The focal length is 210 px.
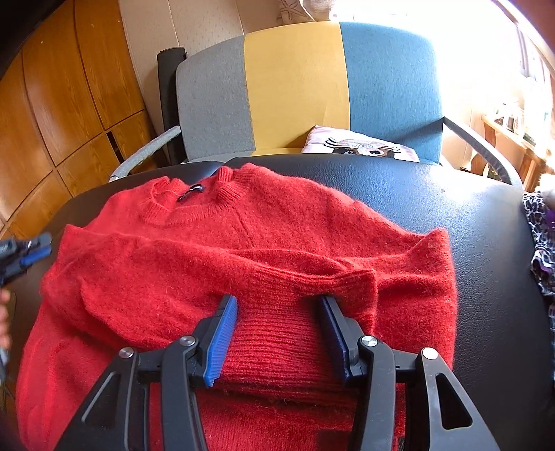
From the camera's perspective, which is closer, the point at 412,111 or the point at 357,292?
the point at 357,292

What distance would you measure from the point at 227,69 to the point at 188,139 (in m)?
0.376

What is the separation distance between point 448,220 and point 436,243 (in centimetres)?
9.0

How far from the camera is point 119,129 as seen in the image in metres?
0.877

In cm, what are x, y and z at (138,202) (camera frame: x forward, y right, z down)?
(25.6, -19.7, -5.6)

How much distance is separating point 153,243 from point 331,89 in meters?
0.743

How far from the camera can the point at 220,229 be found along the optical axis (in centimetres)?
19.1

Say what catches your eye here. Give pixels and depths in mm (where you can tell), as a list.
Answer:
- ribbed cuff (274,340): 105 mm
- black desk (468,222)

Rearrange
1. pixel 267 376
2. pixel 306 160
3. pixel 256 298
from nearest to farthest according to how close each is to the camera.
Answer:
1. pixel 267 376
2. pixel 256 298
3. pixel 306 160

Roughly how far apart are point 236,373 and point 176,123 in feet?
3.702

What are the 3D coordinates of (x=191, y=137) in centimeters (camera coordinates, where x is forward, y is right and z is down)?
(84.1, -39.1, -48.0)

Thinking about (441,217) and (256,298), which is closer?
(256,298)

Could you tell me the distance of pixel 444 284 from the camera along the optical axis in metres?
0.095

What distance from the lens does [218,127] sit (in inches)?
31.01

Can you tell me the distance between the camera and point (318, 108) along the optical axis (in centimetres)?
64.7

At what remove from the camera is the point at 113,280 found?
150mm

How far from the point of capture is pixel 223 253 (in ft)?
0.477

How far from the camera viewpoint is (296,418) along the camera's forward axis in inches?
3.33
